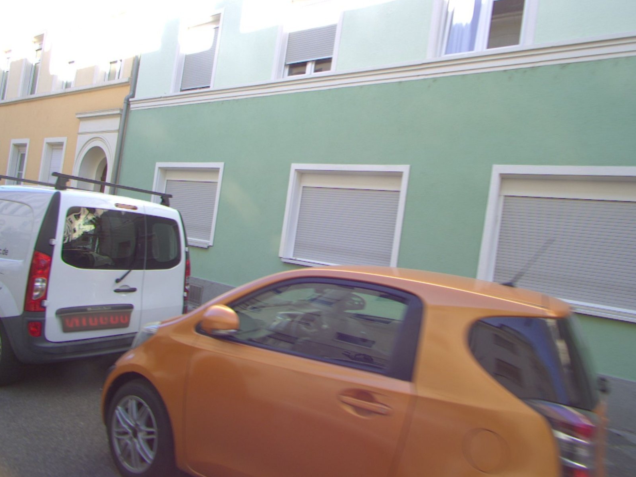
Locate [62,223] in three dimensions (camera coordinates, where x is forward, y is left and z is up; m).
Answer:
(3.47, 2.21, 0.12)

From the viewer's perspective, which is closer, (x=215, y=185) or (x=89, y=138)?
(x=215, y=185)

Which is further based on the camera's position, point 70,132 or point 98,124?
point 70,132

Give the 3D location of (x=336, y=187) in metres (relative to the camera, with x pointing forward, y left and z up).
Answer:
(6.68, -0.32, 0.82)

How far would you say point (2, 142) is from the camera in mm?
13746

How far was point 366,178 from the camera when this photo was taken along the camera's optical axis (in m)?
6.41

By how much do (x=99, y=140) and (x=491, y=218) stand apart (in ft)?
32.3

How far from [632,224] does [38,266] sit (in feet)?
19.8

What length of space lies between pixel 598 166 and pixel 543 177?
0.58m

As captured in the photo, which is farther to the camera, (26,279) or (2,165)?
(2,165)

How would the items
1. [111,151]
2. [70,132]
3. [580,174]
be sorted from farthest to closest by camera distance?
[70,132], [111,151], [580,174]

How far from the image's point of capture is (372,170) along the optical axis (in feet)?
20.1

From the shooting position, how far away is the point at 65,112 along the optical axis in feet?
38.3

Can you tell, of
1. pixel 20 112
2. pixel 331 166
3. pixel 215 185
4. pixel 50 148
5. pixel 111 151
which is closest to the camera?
pixel 331 166

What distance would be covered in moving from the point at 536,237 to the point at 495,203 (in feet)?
2.16

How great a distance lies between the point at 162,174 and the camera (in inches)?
361

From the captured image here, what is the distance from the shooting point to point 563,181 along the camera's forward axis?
492 centimetres

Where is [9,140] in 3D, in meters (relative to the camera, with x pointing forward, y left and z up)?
(13.57, 10.35, 3.18)

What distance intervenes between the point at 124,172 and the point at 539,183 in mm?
9033

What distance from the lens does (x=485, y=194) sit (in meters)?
5.24

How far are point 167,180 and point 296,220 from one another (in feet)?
12.5

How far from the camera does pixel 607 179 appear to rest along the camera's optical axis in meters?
4.58

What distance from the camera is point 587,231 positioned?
4.74 metres
